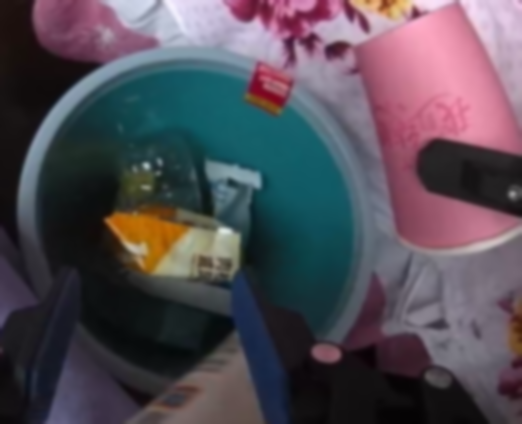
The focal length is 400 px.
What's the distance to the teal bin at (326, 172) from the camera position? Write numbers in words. three hundred eight millimetres
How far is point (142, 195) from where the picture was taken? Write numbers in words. three hundred seven millimetres
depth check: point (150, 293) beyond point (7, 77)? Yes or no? no
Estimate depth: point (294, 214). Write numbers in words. three hundred fifty-seven millimetres
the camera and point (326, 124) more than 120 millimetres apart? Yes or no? yes
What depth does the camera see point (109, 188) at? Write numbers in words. three hundred nine millimetres
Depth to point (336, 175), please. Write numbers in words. three hundred millimetres
